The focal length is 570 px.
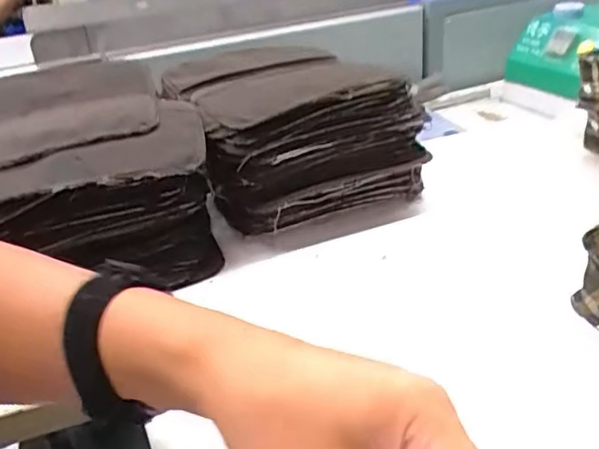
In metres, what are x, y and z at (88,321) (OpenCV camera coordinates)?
(-0.092, 0.042, 0.248)

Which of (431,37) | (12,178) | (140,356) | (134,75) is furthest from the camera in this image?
(431,37)

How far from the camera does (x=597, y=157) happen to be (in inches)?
26.73

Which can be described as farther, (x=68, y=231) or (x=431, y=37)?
(x=431, y=37)

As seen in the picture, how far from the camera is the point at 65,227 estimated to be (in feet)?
1.55

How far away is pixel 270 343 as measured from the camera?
8.91 inches

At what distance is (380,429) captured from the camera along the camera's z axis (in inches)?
7.82

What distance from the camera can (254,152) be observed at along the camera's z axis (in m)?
0.50

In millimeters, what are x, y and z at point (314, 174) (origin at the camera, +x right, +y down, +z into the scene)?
(14, -47, 526)

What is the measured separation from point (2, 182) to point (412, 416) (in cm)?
37.8

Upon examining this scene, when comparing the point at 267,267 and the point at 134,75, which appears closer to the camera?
the point at 267,267

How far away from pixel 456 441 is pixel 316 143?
0.36 m

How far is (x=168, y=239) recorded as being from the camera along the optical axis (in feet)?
1.68

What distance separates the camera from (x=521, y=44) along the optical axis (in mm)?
1250

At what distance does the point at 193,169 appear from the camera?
0.46 m

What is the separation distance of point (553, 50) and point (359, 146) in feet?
2.90

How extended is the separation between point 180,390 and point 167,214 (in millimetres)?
289

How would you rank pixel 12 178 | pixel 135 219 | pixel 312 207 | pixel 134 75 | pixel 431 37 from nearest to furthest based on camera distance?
pixel 12 178
pixel 135 219
pixel 312 207
pixel 134 75
pixel 431 37

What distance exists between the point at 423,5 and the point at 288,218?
107.5 centimetres

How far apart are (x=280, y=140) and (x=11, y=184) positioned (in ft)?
0.73

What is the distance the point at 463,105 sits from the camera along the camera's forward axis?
138.9cm

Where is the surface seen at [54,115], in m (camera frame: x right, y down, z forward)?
(-0.240, -0.106, 0.556)
